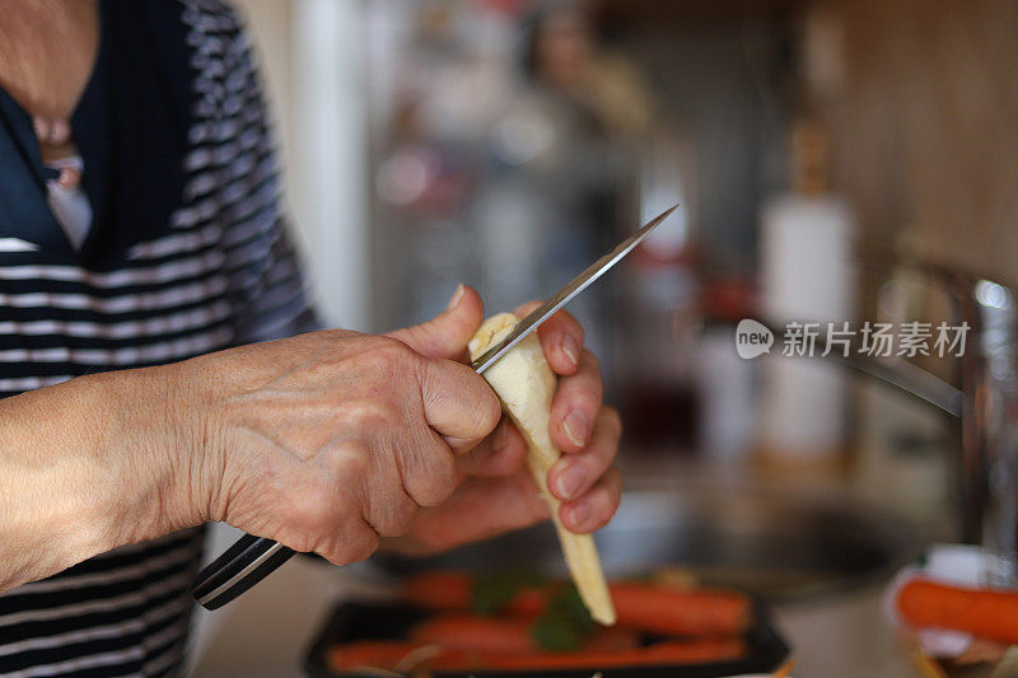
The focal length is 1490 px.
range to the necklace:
23 in
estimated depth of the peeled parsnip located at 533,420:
22 in
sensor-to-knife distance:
20 in
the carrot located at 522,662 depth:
26 in
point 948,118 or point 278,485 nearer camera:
Point 278,485
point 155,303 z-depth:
25 in
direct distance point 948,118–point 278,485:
21 in
